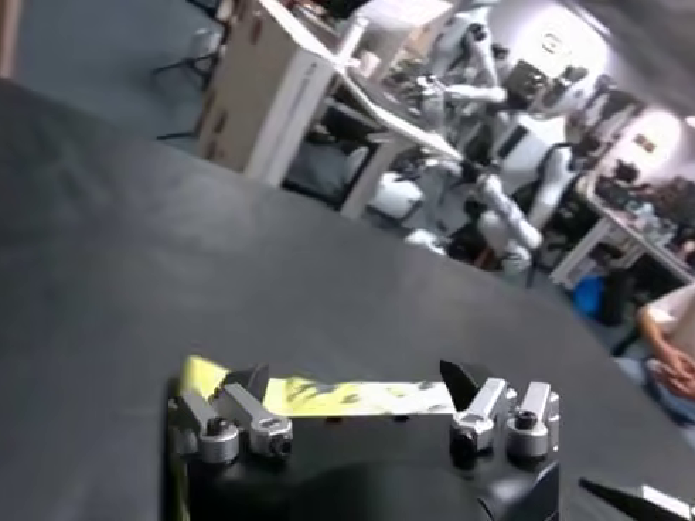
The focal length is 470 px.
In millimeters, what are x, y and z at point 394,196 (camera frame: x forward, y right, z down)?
(3008, 299, -414)

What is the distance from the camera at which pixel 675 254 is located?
373.6 centimetres

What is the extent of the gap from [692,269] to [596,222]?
2.691 feet

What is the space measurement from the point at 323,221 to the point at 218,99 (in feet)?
3.799

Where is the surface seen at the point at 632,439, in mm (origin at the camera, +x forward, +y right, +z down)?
(594, 363, 228)

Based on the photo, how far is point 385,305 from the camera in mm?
525

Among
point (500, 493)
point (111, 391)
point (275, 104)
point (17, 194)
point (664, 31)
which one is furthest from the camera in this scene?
point (664, 31)

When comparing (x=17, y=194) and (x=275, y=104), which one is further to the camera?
(x=275, y=104)

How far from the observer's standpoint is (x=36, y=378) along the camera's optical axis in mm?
255

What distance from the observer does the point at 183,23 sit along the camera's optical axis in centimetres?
440.7

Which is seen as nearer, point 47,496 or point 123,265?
point 47,496

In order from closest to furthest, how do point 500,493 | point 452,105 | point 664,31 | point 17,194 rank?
point 500,493
point 17,194
point 452,105
point 664,31

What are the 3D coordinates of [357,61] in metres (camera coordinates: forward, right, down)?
(1.818, 0.038, -0.778)

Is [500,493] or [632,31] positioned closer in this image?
[500,493]

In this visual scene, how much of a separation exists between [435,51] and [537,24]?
4.397 metres

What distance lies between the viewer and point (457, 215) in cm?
418.1

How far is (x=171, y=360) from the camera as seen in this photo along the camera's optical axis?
0.313 metres

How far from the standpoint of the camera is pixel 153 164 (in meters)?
0.495

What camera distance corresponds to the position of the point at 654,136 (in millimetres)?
5462

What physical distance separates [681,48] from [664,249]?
3379mm

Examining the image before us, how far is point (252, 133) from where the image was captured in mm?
1232

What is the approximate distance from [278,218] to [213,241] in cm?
12.0

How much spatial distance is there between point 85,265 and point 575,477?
48.6 centimetres
